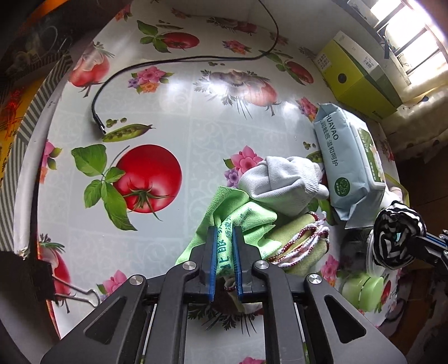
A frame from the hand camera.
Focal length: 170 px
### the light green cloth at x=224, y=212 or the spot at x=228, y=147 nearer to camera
The light green cloth at x=224, y=212 is the nearer one.

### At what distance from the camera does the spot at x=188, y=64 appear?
19.8 cm, roughly.

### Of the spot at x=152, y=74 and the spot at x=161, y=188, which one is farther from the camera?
The spot at x=152, y=74 is the more distant one.

